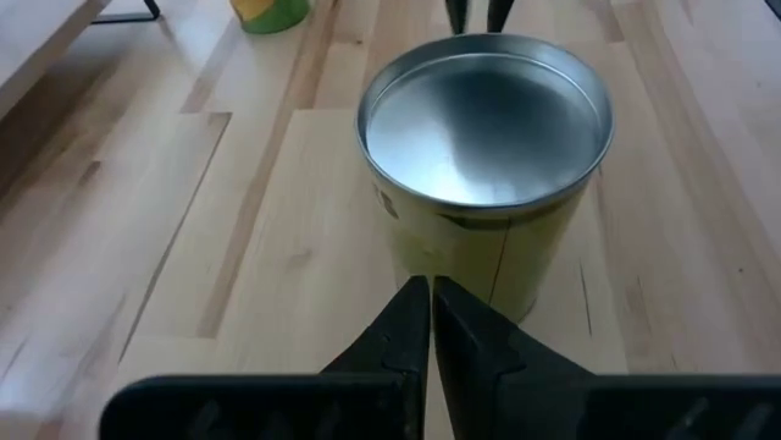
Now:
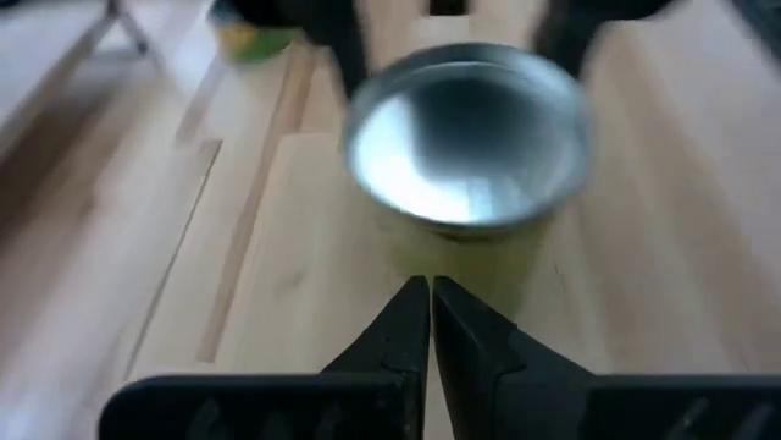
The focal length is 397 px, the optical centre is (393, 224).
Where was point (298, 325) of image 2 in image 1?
[304, 305]
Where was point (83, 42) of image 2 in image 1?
[91, 4]
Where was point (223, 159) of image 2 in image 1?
[233, 131]
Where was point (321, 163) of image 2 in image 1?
[334, 140]
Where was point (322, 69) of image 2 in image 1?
[340, 43]
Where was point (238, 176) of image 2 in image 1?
[247, 149]
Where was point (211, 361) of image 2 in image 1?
[213, 337]
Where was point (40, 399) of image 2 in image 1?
[36, 364]
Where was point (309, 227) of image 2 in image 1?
[319, 205]
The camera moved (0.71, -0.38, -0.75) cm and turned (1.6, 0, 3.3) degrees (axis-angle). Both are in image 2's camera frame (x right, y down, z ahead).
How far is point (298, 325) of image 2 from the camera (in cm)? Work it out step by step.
In image 1: (304, 305)
Lens distortion: small
Corrected for the turn = (304, 305) rotated by (-1.6, 0, -3.3) degrees = (309, 322)
Disparity in x = 309 - 298 = 11 px
Pixels from centre = 309 - 393 = -84 px
Depth = (focal length · move right - pixels from centre · move ahead) / disparity = (397 · 0.71 - (-84) · (-0.75)) / 11 = (281.87 - 63) / 11 = 218.87 / 11 = 19.9 cm
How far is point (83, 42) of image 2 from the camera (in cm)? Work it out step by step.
In image 1: (91, 4)
Lens distortion: small
Corrected for the turn = (91, 4) rotated by (-1.6, 0, -3.3) degrees = (84, 36)
Disparity in y = 36 - 42 = -6 px, too small to triangulate
Estimated depth ≈ 32.1 cm
